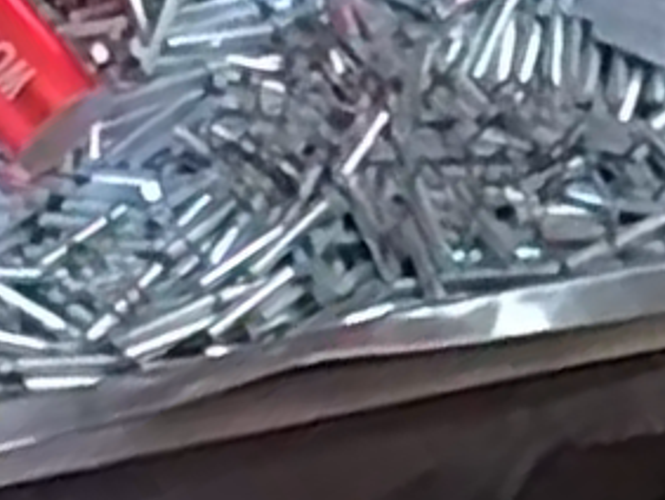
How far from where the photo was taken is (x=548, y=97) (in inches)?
16.18

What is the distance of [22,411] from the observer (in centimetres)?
35.5

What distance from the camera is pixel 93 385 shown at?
0.36 meters

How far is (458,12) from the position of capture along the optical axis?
420 mm

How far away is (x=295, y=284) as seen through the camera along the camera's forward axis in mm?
382

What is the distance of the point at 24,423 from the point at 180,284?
0.05m

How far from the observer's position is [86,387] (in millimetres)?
359

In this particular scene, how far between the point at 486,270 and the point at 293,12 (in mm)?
87

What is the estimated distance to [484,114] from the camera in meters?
0.41

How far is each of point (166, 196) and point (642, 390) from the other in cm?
12.5

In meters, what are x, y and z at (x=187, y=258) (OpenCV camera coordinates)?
(-0.035, 0.002, 0.381)

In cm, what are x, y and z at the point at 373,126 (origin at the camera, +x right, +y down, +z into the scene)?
(1.0, -3.1, 40.3)

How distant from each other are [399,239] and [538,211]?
35mm

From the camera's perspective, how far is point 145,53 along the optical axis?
403mm

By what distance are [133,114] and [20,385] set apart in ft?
0.26

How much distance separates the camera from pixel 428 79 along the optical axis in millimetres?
411

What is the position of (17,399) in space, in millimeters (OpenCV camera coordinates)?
(-73, 35, 356)
